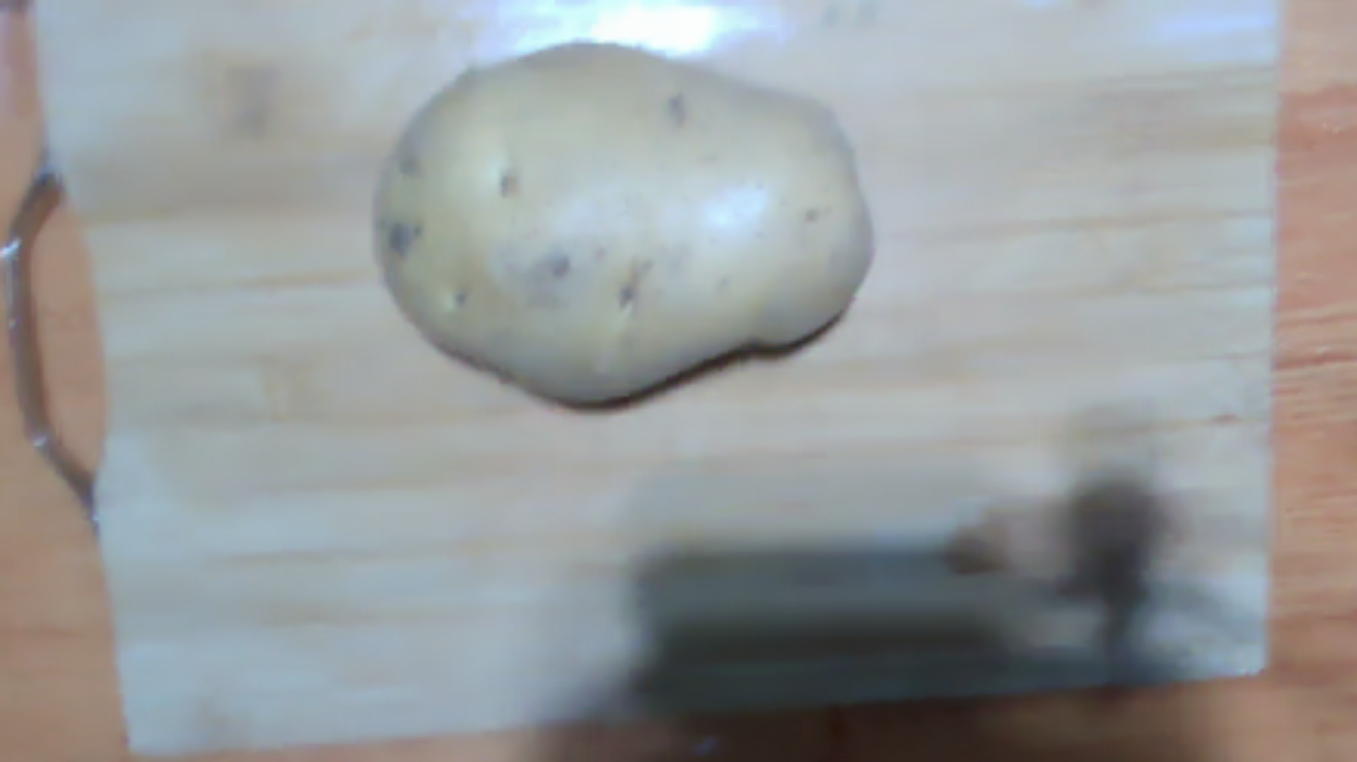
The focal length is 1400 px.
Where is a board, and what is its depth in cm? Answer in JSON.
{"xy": [937, 509], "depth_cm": 40.2}
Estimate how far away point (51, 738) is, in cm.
41.9
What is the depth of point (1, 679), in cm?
41.7
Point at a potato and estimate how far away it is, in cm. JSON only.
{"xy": [627, 221], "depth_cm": 32.6}
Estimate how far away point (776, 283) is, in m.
0.337
